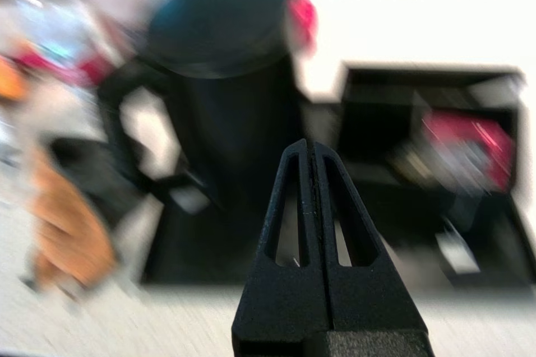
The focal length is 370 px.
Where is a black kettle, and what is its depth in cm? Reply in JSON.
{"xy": [211, 63], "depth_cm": 23.7}
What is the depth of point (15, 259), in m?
0.391
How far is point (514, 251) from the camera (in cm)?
32.7
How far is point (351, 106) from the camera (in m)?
0.363
